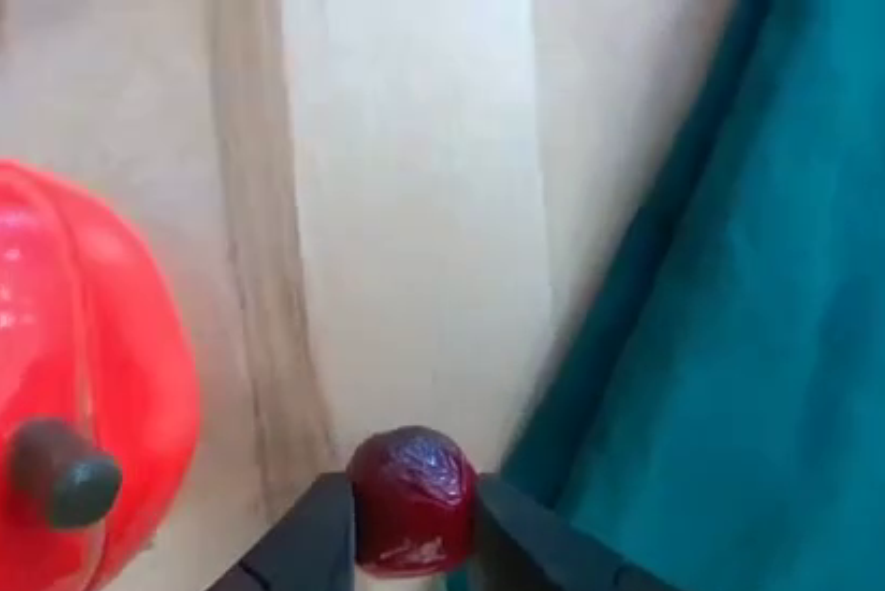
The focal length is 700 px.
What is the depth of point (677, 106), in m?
0.126
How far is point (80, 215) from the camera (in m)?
0.082
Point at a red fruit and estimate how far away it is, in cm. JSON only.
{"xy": [413, 476], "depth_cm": 10.1}
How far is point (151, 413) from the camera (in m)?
0.086
